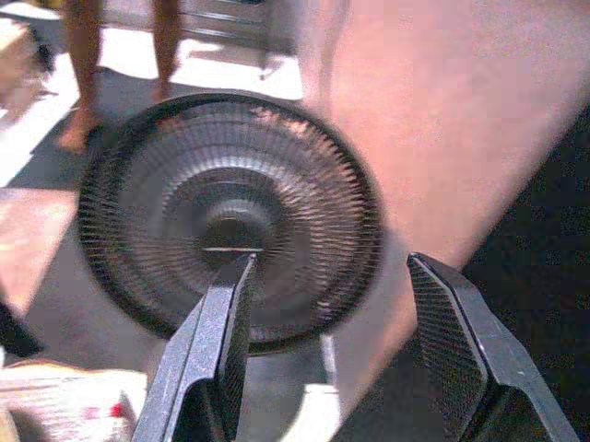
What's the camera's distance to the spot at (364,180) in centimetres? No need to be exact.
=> 38 cm
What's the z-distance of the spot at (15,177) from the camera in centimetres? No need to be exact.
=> 95 cm
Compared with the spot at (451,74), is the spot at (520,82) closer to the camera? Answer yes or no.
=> yes
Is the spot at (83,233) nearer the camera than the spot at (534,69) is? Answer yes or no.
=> no
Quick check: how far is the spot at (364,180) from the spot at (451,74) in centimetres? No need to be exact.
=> 13 cm
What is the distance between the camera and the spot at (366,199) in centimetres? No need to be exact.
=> 39 cm
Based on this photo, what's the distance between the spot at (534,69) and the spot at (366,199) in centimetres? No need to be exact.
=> 18 cm
